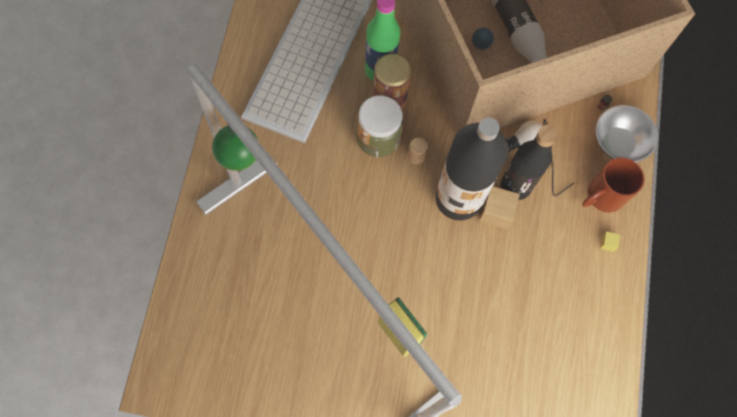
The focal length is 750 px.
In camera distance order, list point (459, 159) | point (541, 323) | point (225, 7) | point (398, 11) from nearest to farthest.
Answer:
point (459, 159)
point (541, 323)
point (398, 11)
point (225, 7)

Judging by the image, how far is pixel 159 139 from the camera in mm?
2252

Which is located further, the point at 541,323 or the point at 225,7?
the point at 225,7

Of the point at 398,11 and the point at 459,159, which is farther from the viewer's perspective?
the point at 398,11

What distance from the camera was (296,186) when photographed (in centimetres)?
138.7

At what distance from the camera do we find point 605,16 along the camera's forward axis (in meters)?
1.519

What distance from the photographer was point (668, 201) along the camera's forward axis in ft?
6.947

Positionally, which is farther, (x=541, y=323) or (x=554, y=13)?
(x=554, y=13)

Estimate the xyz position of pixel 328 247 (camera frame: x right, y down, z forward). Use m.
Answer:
(-0.047, 0.046, 0.899)

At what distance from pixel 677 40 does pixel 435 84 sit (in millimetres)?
1201

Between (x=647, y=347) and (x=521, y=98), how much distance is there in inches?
41.87

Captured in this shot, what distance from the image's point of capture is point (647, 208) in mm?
1393

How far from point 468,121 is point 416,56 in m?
0.218

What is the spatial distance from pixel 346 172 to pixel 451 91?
24.3 cm

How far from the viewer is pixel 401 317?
0.890 metres

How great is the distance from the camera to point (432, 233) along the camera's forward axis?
4.480ft

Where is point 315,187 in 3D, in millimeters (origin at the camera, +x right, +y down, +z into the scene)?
(-99, -39, 1388)

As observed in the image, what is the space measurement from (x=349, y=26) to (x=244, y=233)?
0.461 meters

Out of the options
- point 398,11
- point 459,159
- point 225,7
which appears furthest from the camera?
point 225,7

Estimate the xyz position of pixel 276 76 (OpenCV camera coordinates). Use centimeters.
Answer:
(-17.6, -25.3, 144.3)

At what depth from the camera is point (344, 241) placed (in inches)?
53.39

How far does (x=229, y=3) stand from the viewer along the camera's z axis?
2.409 meters

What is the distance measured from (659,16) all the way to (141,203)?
148.5 centimetres
